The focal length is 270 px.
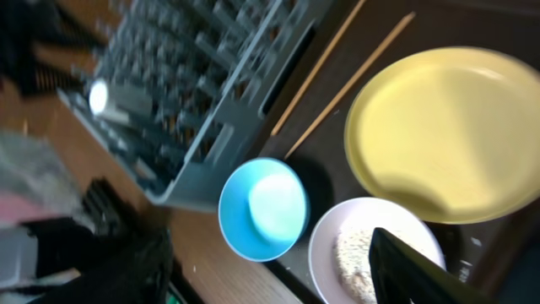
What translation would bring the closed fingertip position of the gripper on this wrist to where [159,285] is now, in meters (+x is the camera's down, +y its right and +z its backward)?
(0.008, -0.034, 0.008)

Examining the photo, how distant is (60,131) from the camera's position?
736 millimetres

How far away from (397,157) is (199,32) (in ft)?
1.370

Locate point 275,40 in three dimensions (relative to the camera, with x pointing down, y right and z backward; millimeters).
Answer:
(-142, 10, -355)

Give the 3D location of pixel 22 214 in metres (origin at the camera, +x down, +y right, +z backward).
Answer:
(0.189, -0.719, -0.795)

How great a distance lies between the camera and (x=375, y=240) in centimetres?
8.6

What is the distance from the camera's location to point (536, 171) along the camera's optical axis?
0.799 ft

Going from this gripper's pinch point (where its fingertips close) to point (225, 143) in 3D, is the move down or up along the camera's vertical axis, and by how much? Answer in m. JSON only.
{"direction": "up", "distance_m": 0.045}

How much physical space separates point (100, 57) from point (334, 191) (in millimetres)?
644

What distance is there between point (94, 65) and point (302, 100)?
62.4 cm

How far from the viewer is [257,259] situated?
31.6 cm

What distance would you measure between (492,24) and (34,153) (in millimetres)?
1059

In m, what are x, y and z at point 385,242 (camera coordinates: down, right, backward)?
(0.027, 0.035, -0.080)

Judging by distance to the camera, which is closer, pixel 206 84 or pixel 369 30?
pixel 369 30

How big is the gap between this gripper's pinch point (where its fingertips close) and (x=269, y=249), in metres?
0.256

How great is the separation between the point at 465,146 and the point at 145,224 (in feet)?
1.608

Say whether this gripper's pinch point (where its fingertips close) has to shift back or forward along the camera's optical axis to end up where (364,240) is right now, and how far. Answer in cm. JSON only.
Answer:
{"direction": "forward", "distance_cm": 19.9}

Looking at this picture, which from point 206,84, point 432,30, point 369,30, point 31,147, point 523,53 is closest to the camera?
point 523,53

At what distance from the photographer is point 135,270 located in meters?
0.073

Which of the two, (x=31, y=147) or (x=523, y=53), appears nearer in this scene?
(x=523, y=53)

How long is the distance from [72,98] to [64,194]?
0.327m

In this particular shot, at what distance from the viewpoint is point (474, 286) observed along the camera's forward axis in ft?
0.827

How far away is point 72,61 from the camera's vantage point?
0.739 meters

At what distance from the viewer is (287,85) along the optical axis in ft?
1.308

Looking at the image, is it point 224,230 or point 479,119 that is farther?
point 224,230

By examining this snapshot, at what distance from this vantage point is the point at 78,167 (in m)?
0.648

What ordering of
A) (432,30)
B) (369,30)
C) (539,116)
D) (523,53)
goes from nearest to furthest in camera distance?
(539,116)
(523,53)
(432,30)
(369,30)
